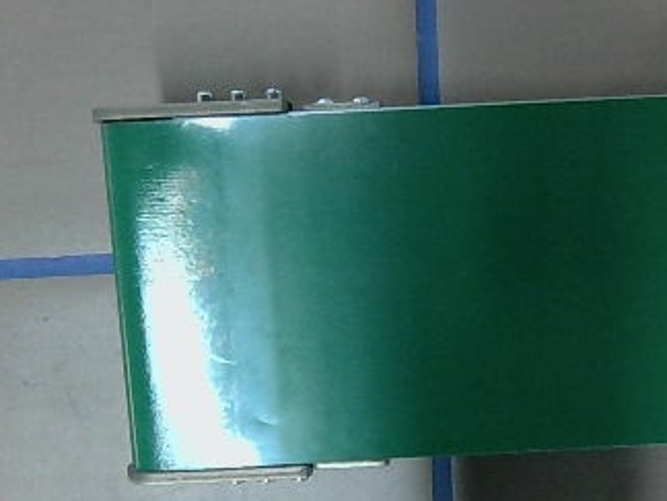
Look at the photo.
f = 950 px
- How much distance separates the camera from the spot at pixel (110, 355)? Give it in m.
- 0.486 m
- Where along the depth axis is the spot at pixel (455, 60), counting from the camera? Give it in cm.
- 46.2 cm
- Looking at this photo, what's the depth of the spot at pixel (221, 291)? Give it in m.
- 0.405 m
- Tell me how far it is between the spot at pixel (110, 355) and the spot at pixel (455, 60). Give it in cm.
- 22.4 cm
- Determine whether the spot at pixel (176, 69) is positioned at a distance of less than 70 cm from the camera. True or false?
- true
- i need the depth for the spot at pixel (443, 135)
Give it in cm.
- 39.2 cm
